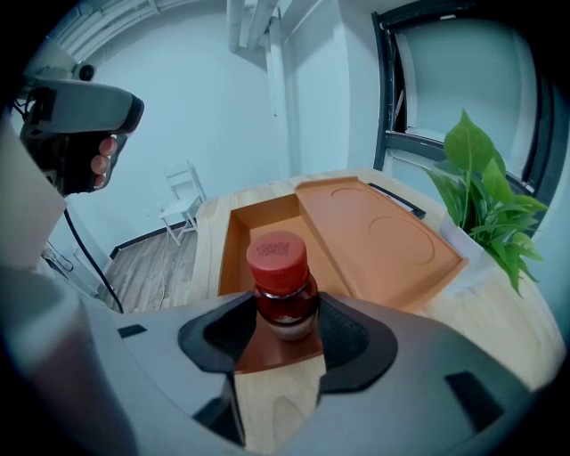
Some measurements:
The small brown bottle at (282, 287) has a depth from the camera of 7.8 cm.
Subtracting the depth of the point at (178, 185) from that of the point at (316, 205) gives -114.9 cm.
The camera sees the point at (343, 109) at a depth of 59.1 cm.
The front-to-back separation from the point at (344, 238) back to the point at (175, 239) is 115.0 cm.
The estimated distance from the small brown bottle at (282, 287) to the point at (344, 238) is 9.6 cm.
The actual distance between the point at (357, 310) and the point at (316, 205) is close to 15.8 cm.
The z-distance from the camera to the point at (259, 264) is 7.4 cm.
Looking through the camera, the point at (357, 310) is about 7.0 cm away.
